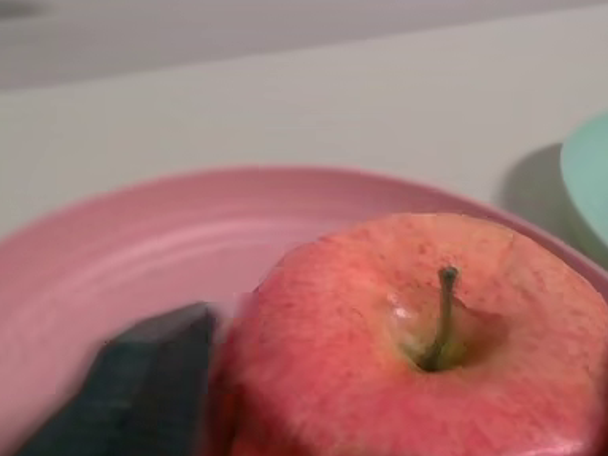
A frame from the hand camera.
**How far away does the pink-red apple near <434, 410> sit from the point where this was shot?**
Close to 7.7cm.

**Straight-line distance, the pink-red apple near <434, 410> to pixel <470, 301>?**
It comes to 2.6cm.

**When you look at this photo, can you tell me which of the two, pixel <389, 255> or pixel <538, 142>, is positioned farther away from the camera that took it?**
Pixel <538, 142> is the more distant one.

**For this image, is the camera closer to pixel <230, 75> or not, when compared with pixel <454, 286>?**
no

**does pixel <470, 301> sit closer to the lens than pixel <203, 135> does**
yes

